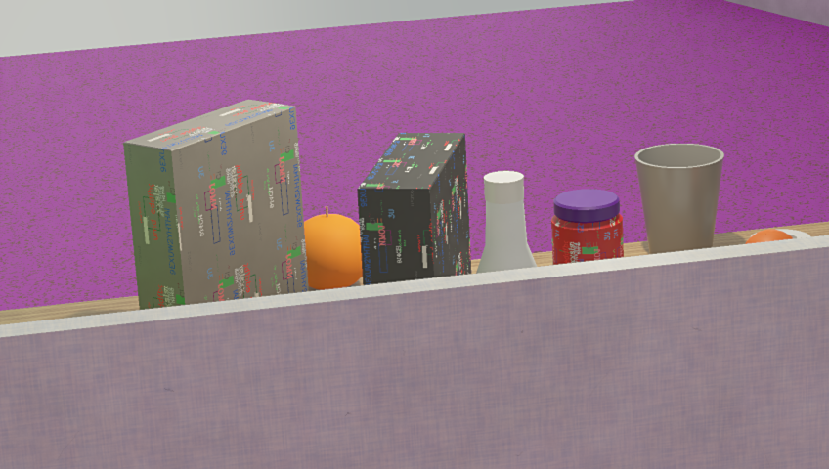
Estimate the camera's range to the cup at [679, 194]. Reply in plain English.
The camera is separated from the cup at [679, 194] by 207 centimetres.

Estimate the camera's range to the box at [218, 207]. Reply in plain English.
The camera is separated from the box at [218, 207] by 187 centimetres.

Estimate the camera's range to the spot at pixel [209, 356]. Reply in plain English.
The camera is separated from the spot at pixel [209, 356] by 118 centimetres.

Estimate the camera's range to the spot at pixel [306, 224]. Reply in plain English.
The camera is separated from the spot at pixel [306, 224] by 206 centimetres.

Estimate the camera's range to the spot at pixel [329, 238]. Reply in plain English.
The camera is separated from the spot at pixel [329, 238] by 204 centimetres.

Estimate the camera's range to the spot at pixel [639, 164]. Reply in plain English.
The camera is separated from the spot at pixel [639, 164] by 208 centimetres.

